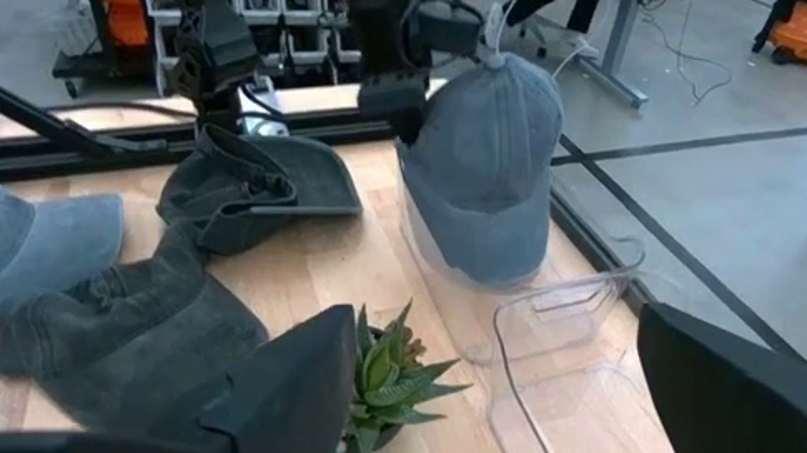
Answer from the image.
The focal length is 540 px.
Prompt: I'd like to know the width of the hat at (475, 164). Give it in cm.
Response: 13 centimeters.

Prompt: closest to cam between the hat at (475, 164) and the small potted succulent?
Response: The small potted succulent.

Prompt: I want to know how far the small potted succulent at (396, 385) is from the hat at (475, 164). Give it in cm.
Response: 18 centimeters.

